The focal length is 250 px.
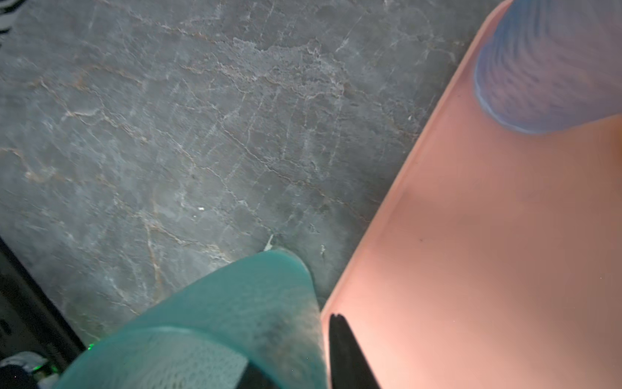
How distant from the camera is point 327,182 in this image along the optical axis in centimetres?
17.6

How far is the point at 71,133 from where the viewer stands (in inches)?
8.50

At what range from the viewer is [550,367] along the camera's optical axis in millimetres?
148

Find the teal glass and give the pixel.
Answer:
(227, 303)

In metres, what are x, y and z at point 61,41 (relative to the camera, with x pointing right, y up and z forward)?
(-0.231, 0.133, 0.221)

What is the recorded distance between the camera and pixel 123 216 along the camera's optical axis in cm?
20.4

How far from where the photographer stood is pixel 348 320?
0.168 meters

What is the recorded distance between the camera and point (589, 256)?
14.6 centimetres

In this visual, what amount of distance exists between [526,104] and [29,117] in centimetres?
38.4

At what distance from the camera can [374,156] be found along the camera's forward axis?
0.170 m

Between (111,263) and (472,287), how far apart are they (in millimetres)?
268

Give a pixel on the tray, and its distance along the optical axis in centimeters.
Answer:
(498, 272), 15.4 centimeters

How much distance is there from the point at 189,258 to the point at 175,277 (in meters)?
0.019

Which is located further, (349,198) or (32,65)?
(32,65)

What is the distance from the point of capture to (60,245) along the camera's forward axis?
0.215m

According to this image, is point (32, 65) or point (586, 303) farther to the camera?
point (32, 65)

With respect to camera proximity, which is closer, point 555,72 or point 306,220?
point 555,72

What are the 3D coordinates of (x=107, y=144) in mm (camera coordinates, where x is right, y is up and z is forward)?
(-175, 40, 209)

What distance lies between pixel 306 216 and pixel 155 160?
0.433 feet
